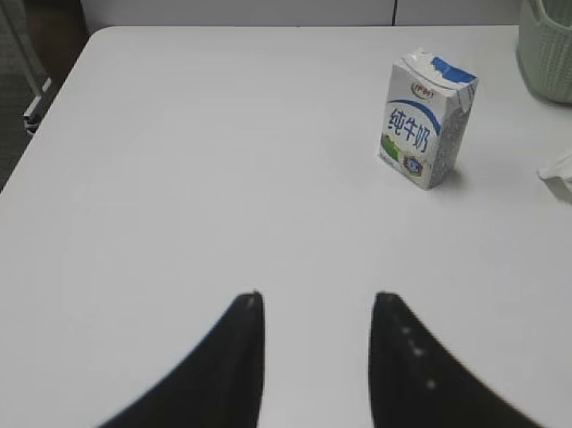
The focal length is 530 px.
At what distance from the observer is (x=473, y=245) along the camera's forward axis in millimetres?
438

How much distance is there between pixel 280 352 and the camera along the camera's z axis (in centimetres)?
37.7

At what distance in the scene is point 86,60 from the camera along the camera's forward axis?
61.9 cm

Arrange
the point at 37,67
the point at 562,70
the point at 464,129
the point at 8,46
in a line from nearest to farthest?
the point at 464,129 → the point at 562,70 → the point at 37,67 → the point at 8,46

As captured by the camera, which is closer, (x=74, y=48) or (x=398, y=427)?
(x=398, y=427)

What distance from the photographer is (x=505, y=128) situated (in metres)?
0.54

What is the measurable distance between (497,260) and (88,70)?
0.47 m

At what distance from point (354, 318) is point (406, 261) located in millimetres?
69

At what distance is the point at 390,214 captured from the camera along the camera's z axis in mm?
461

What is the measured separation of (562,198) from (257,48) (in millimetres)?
376

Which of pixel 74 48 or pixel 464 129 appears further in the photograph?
pixel 74 48

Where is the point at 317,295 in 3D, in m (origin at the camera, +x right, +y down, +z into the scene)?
(0.024, 0.061, 0.407)

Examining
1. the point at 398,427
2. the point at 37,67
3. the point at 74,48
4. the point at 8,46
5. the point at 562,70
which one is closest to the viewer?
the point at 398,427

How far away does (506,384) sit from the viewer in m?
0.36

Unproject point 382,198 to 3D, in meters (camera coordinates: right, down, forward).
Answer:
(0.086, -0.014, 0.473)

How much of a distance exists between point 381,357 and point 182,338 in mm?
300

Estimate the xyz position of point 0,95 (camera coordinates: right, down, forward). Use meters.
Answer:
(-0.826, -0.344, 1.578)

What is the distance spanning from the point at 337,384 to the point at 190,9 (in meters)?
0.49

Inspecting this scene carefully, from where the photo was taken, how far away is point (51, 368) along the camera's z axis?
0.37 m

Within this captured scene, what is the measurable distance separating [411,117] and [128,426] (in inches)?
16.26

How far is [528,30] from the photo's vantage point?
1.837 feet

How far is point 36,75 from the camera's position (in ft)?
5.00

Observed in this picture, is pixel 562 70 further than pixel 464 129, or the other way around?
pixel 562 70
